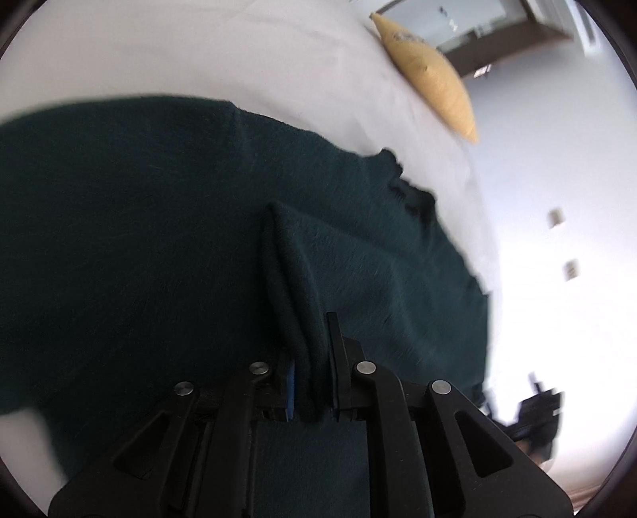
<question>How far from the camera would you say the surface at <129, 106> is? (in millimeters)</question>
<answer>81</answer>
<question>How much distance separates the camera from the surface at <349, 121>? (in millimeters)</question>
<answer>209</answer>
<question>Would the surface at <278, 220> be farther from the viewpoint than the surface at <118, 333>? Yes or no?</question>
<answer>yes</answer>
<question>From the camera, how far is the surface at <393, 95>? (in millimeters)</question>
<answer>342</answer>
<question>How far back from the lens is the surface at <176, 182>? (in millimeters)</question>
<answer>94</answer>
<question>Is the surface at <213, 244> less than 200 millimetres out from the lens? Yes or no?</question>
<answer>yes</answer>
